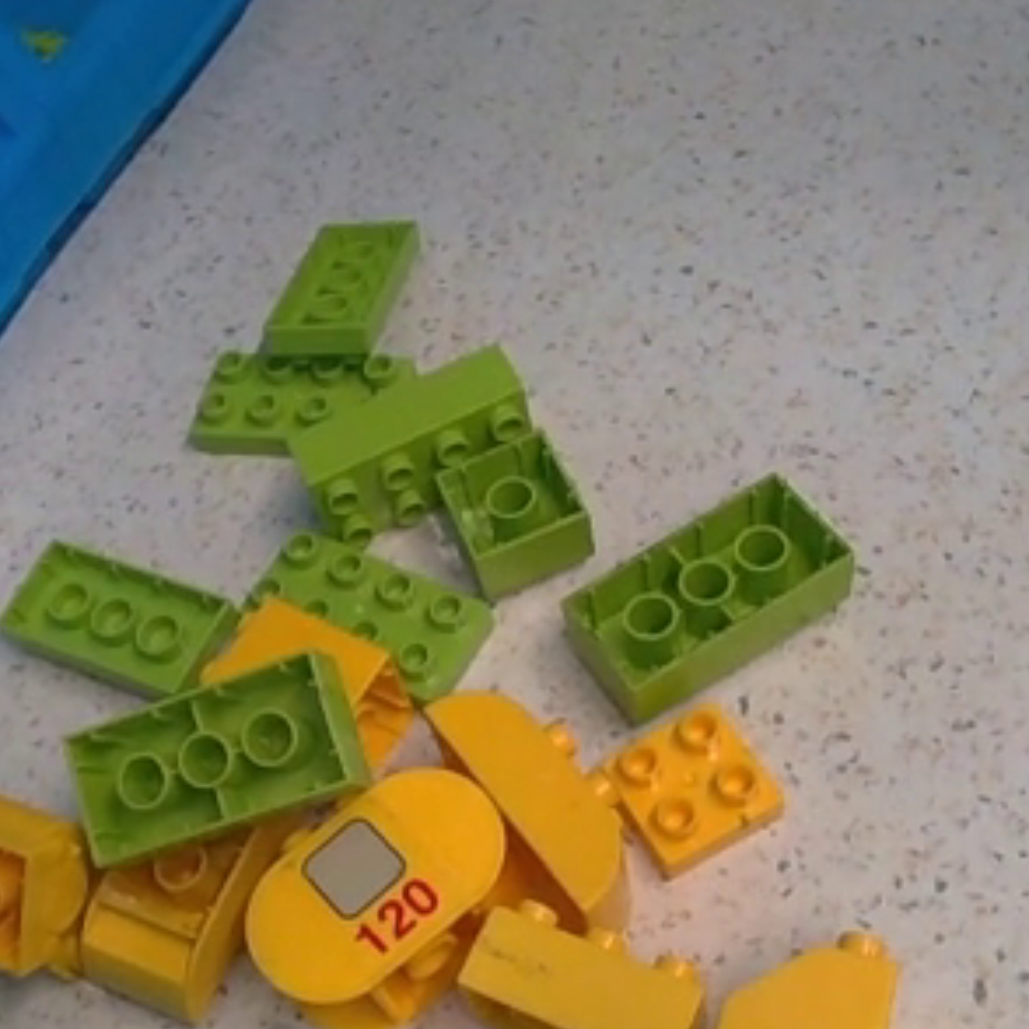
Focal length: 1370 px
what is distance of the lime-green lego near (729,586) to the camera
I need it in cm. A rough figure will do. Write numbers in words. Thirty-three centimetres
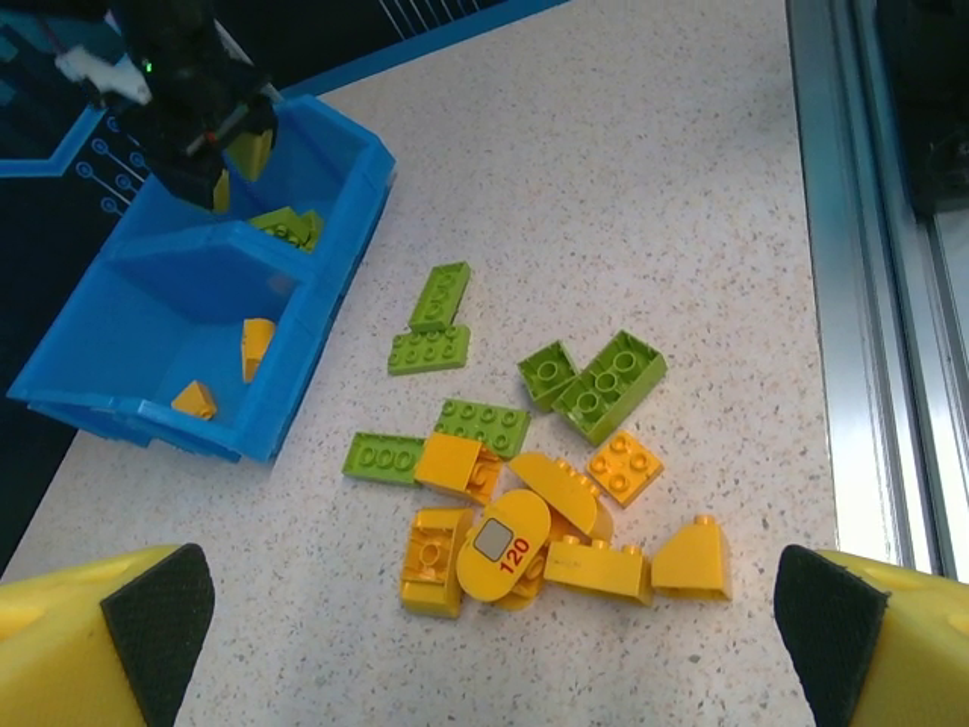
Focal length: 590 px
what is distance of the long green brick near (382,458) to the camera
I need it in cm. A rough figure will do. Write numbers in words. Forty-one centimetres
